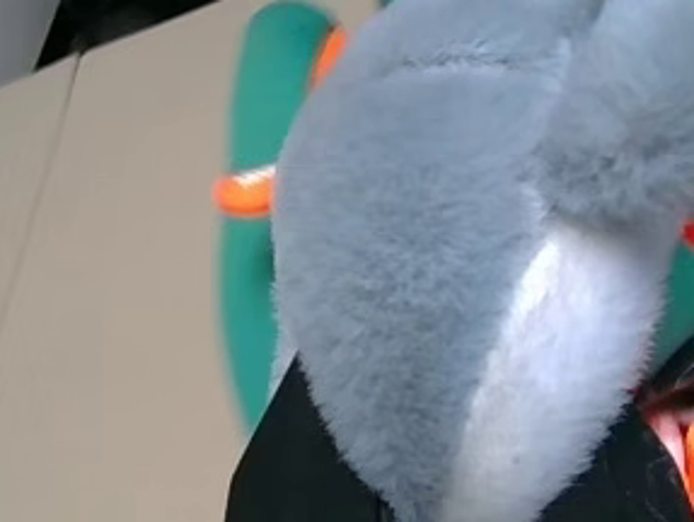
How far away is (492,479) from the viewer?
0.296ft

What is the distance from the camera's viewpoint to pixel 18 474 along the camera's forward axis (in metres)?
0.527

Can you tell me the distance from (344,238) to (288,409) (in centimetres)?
2.0

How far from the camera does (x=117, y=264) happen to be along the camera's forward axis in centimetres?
61.2

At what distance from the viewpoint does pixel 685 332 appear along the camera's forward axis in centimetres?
27.3

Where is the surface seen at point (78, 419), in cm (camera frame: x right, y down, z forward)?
(-15.0, 8.9, 53.6)

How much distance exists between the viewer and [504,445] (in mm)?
91

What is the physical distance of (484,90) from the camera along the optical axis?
10.5 centimetres

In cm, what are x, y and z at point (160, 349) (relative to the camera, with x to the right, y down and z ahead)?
(-10.6, 5.1, 54.6)

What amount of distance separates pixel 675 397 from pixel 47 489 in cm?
35.4

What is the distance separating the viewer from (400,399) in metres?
0.095

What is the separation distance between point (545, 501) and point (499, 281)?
2.2 centimetres

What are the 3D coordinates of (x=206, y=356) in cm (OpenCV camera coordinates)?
(-7.7, 5.3, 52.7)

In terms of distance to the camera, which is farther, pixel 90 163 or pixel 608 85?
pixel 90 163

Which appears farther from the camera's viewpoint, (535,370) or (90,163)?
(90,163)

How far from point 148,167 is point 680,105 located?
1.981 ft

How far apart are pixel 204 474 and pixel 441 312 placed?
400 mm

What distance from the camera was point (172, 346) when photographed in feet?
1.782

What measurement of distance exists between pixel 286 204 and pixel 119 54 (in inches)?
28.77

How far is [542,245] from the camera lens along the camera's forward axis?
0.096 m
